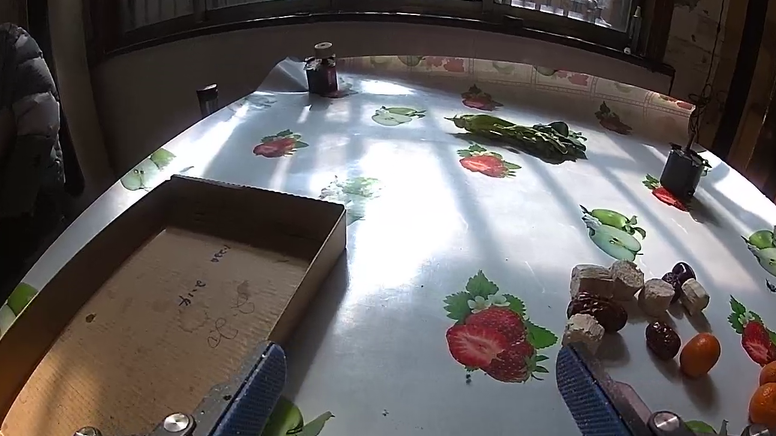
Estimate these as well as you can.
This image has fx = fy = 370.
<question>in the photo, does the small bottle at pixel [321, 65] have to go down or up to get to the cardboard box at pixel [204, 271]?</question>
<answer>down</answer>
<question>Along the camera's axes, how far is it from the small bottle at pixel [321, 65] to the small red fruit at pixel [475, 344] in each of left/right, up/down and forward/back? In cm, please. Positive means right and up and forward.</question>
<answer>[+21.8, -38.8, -37.8]</answer>
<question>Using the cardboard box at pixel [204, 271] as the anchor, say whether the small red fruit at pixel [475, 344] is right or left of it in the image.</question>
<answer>right</answer>
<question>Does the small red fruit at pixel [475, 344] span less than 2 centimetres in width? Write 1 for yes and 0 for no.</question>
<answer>0</answer>
